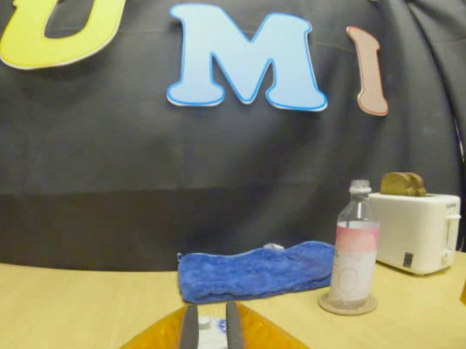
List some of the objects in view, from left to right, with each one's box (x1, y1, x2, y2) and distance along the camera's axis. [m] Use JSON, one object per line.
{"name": "blue letter M", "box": [167, 3, 327, 111], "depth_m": 0.575}
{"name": "blue towel", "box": [177, 241, 334, 304], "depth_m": 0.484}
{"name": "plastic bottle", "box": [321, 180, 380, 314], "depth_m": 0.335}
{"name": "white toaster", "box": [368, 193, 461, 275], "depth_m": 0.419}

